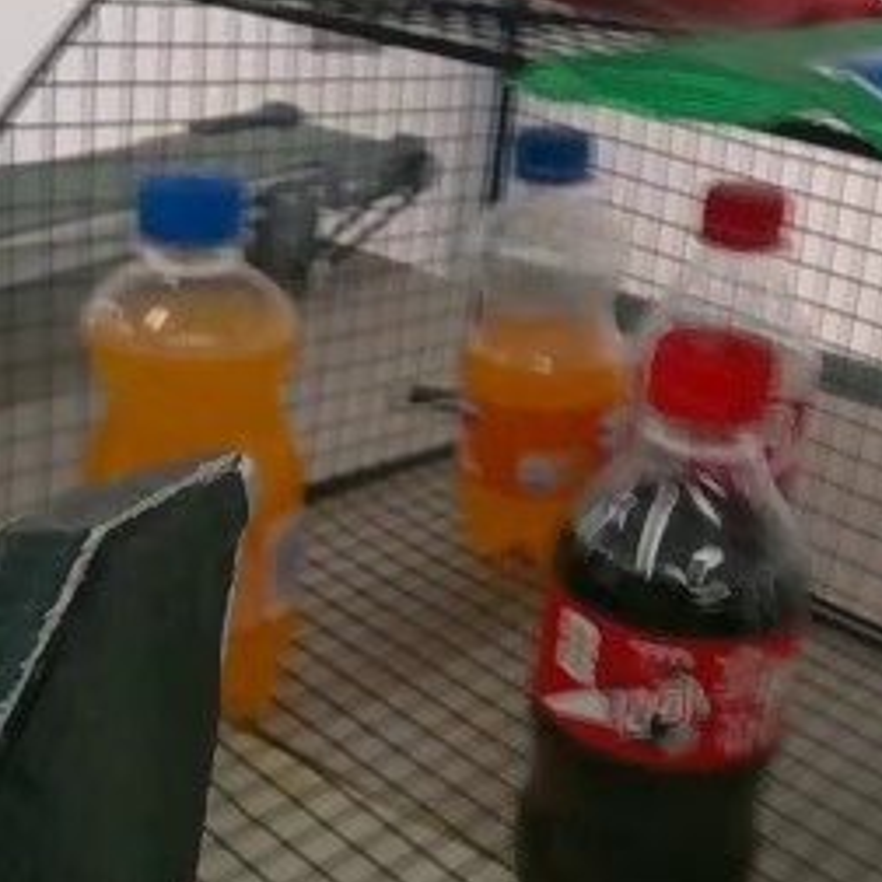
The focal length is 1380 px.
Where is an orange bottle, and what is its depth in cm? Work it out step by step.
Location: (187, 330)
Endpoints: (88, 449), (291, 444)
Span in pixels = √((291 - 88)² + (449 - 444)²) = 203 px
Actual span ≈ 5.5 cm
Depth = focal length · actual span / span in pixels = 1380 · 5.5 / 203 = 37.4 cm
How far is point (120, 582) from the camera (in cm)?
7.7
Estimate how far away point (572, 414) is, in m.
0.463
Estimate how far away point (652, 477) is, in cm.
30.2
